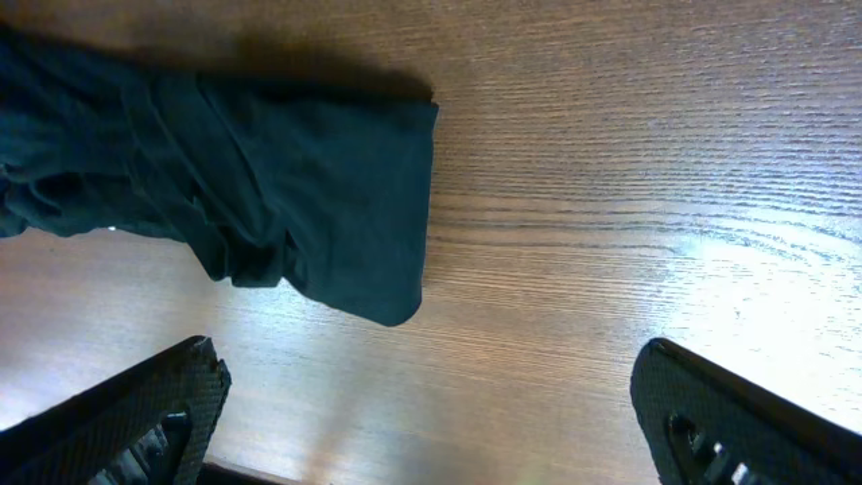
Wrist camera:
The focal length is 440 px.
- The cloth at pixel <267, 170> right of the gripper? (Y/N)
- N.
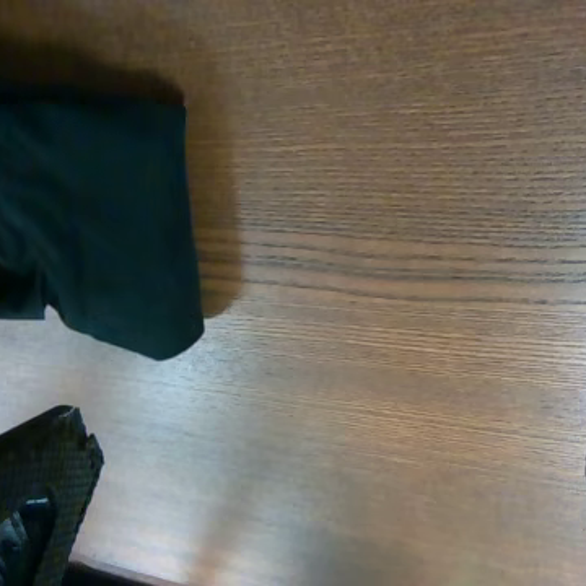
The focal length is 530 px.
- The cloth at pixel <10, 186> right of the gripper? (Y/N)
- N.
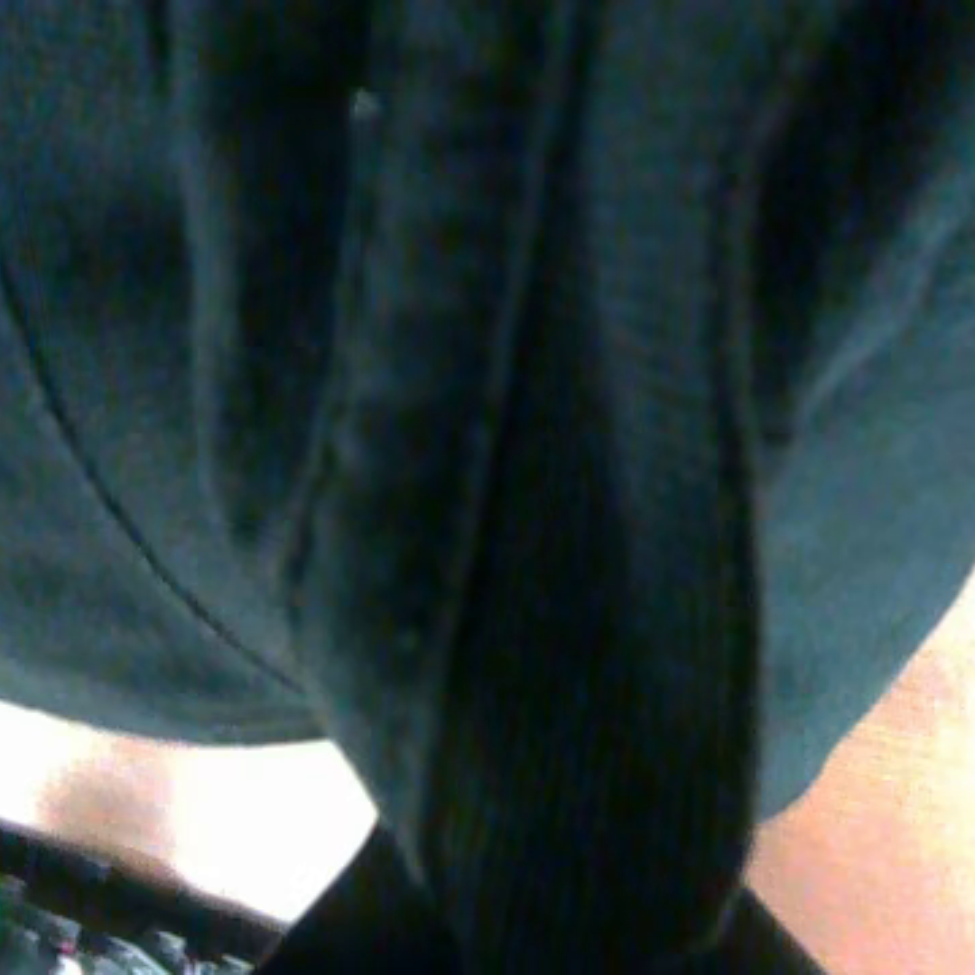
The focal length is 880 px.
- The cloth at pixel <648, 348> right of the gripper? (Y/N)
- Y.
